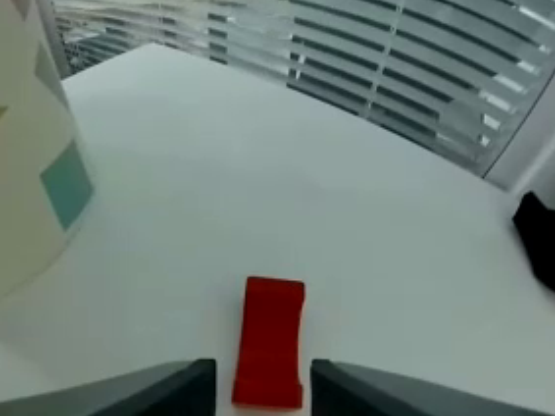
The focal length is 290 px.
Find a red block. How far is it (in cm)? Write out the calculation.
Position in the image: (267, 326)
Edge pixels: (239, 340), (296, 346)
Span in the image = sqrt((296 - 239)**2 + (346 - 340)**2) = 57 px
Actual span ~ 2.9 cm
Depth = focal length * actual span / span in the image = 290 * 2.9 / 57 = 14.8 cm
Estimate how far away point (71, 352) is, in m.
0.141
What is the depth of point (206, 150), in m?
0.258
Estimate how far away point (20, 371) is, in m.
0.128
